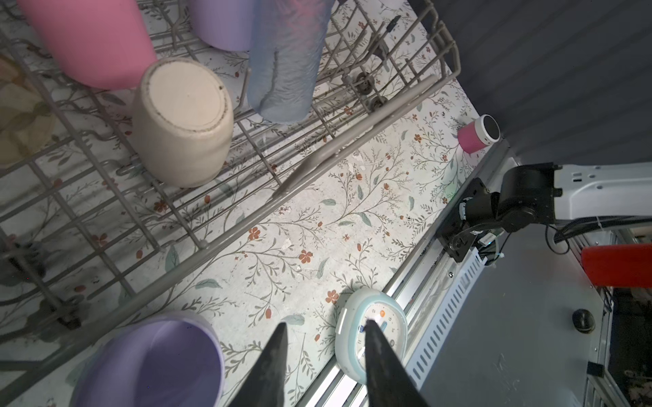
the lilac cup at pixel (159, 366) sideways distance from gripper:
Left: 0.155 m.
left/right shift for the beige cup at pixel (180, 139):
Left: 0.093 m.
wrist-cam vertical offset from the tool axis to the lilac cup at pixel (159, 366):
Down: 0.136 m.
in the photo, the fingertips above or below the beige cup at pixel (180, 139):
Below.
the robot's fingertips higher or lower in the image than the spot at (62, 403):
Higher.
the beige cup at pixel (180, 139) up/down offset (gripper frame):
Up: 0.056 m.
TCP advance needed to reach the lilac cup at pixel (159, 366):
0.068 m.
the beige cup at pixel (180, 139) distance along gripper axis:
0.090 m.
